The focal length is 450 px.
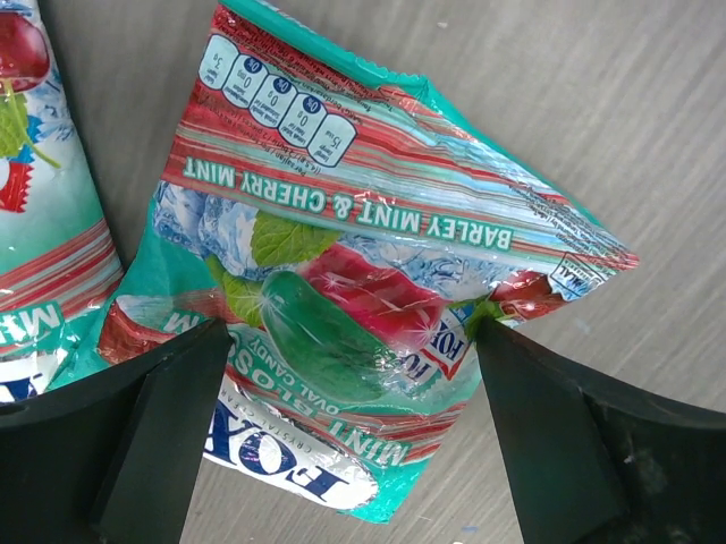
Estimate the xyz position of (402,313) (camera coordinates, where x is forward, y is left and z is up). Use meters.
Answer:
(0.126, -0.013, -0.010)

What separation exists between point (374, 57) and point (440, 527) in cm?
20.2

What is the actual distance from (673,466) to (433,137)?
91 millimetres

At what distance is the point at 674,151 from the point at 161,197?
15.8 cm

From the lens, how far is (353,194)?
0.383 ft

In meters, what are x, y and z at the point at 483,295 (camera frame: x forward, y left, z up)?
(0.130, -0.037, -0.005)

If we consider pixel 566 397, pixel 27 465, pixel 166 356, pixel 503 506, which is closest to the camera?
pixel 27 465

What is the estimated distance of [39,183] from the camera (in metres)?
0.124

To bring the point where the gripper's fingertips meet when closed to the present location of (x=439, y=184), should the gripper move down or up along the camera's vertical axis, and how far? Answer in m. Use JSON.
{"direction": "up", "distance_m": 0.043}

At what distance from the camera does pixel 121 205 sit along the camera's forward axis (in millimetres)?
144

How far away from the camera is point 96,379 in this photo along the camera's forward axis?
93 mm

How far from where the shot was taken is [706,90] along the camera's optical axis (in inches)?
5.22

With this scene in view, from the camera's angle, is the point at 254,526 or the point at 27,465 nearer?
the point at 27,465

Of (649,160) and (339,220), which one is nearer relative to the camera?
(339,220)

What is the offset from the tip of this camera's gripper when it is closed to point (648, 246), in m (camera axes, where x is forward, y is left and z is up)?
(0.003, -0.103, 0.028)

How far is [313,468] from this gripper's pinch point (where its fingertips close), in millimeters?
48

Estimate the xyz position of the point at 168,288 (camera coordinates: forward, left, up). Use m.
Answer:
(0.136, 0.058, -0.003)

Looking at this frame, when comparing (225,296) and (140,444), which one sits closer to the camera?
(140,444)

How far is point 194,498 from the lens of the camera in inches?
7.82

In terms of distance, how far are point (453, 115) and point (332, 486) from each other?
127mm

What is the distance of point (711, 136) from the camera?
0.453 feet

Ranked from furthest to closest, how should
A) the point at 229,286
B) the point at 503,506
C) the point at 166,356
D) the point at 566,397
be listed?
the point at 503,506 > the point at 229,286 > the point at 166,356 > the point at 566,397

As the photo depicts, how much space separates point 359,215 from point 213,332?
5.7 centimetres

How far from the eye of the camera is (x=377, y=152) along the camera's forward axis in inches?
4.58

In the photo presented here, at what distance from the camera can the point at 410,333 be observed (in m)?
0.128

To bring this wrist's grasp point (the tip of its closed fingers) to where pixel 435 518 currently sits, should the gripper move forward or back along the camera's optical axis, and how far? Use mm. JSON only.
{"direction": "forward", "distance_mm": 57}

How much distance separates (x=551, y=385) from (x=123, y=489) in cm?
8.8
